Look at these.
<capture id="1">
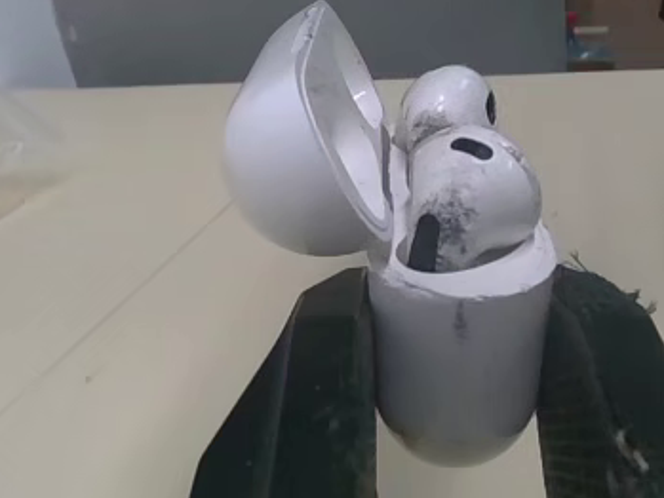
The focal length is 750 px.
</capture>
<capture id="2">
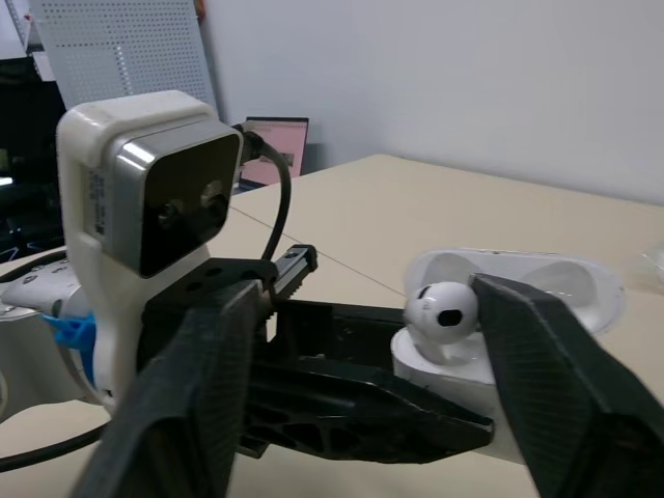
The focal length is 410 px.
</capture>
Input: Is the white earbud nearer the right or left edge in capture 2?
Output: right
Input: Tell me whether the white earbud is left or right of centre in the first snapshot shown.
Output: right
